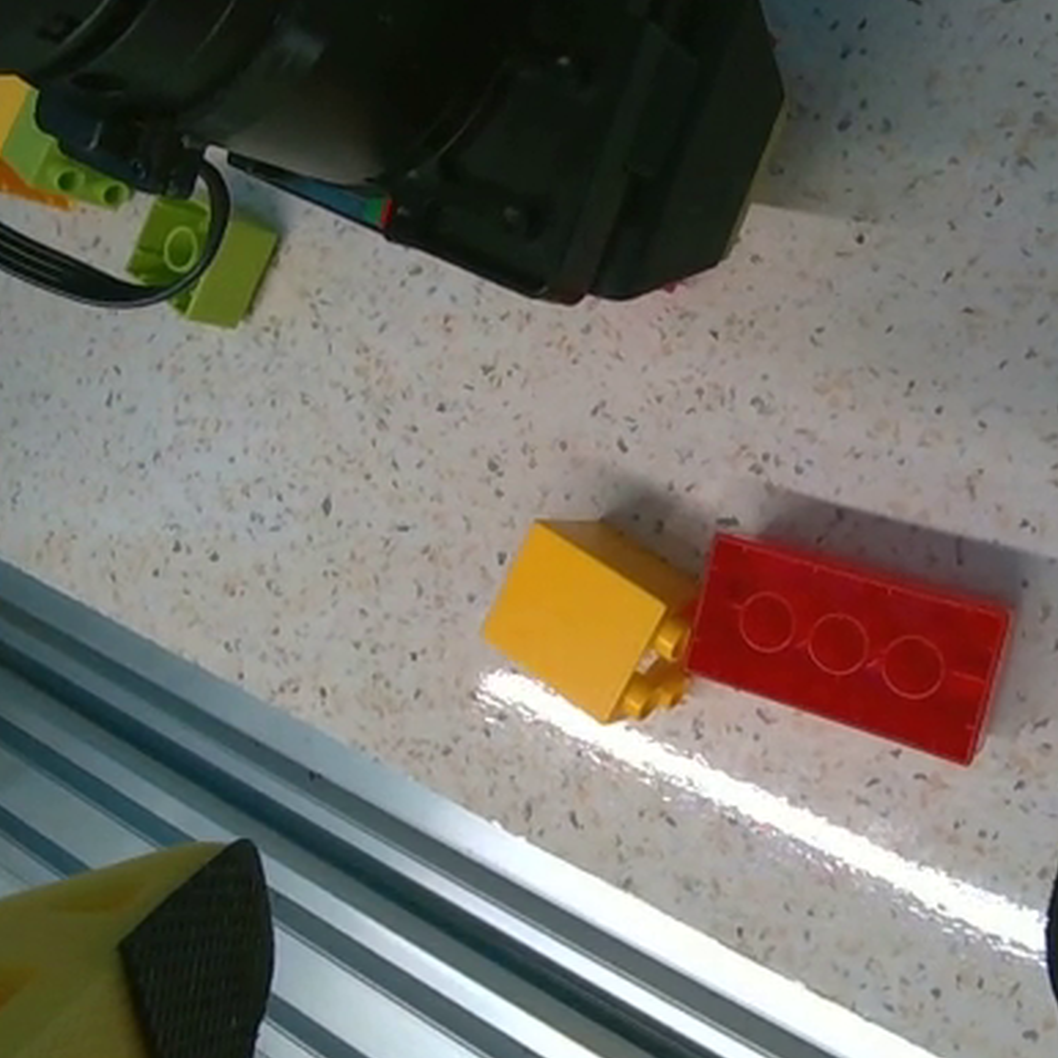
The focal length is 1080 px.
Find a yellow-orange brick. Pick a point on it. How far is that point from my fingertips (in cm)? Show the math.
Where the fingertips would meet: pixel (658, 894), depth ≈ 9.3 cm
Yellow-orange brick: pixel (579, 618), depth ≈ 23.8 cm
Ahead = object depth − fingertip depth = 23.8 − 9.3 = 14.5 cm
Right of the fingertips ≈ -1.5 cm
Down from the fingertips ≈ -0.8 cm
Distance = √(ahead² + right² + down²) = √(14.5² + (-1.5)² + (-0.8)²) = 14.6 cm
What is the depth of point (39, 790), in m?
0.367
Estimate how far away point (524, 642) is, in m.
0.245
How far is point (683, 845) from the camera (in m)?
0.261
